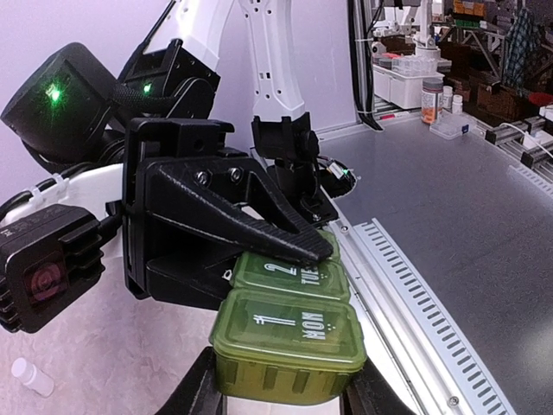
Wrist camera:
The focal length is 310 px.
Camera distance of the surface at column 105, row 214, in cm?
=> Roughly 13.3 cm.
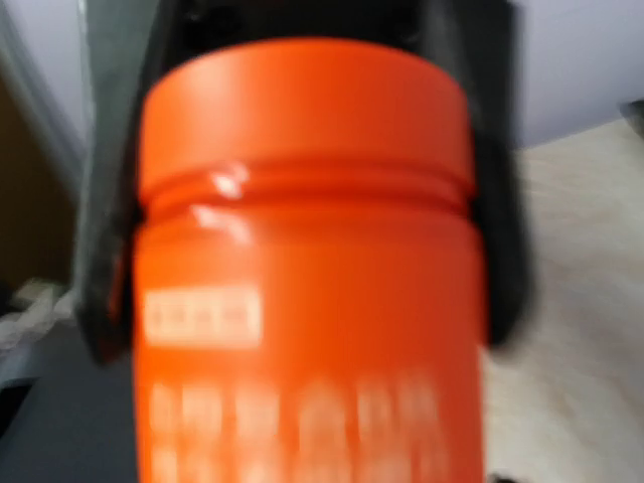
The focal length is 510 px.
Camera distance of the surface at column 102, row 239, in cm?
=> Roughly 7.4 cm.
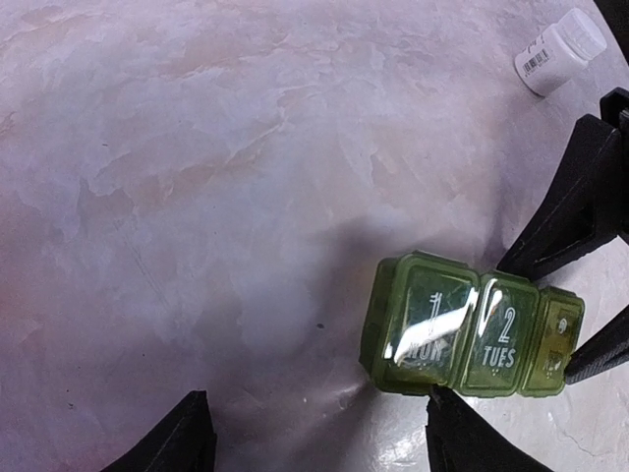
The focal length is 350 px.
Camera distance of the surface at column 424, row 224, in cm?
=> Roughly 13.1 cm.
